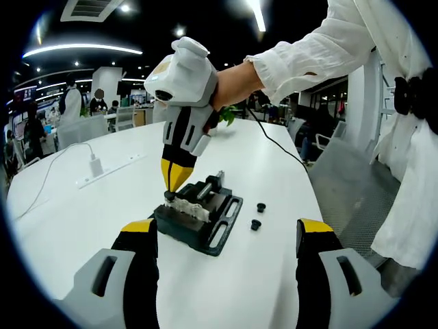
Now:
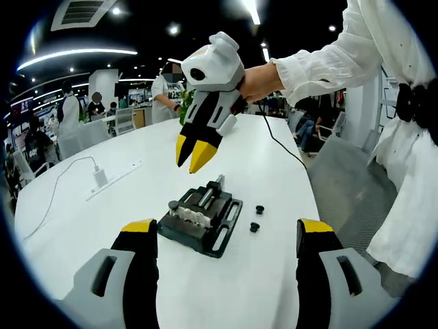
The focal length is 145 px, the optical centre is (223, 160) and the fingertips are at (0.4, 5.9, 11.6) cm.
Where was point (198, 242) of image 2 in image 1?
[195, 236]
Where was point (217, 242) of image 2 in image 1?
[216, 239]
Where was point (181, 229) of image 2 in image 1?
[177, 222]
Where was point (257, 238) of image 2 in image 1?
[258, 236]
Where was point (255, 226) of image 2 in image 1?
[256, 223]
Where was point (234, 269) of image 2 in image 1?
[233, 266]
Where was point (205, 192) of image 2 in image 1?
[204, 186]
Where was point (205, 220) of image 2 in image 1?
[203, 213]
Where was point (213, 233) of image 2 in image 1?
[211, 228]
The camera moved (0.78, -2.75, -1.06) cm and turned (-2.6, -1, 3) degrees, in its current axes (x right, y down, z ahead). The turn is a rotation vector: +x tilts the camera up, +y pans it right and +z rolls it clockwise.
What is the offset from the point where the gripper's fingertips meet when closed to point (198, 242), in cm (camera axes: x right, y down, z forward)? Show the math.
Same point in image 1: (195, 236)
Lens distortion: too large to triangulate
Depth ~ 18.9 cm
Right of the camera ~ -3.7 cm
Down from the camera ~ 12.3 cm
From the fingertips = (right, down, depth) - fingertips = (-3.7, 12.3, 18.9) - (0.4, 5.9, 11.6) = (-4.1, 6.4, 7.3) cm
Between the fingers? no
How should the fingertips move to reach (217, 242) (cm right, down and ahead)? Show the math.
Same point in image 1: (216, 239)
Lens distortion: too large to triangulate
Depth ~ 22.5 cm
Right of the camera ~ -1.0 cm
Down from the camera ~ 14.5 cm
From the fingertips = (right, down, depth) - fingertips = (-1.0, 14.5, 22.5) - (0.4, 5.9, 11.6) = (-1.4, 8.6, 10.9) cm
Between the fingers? no
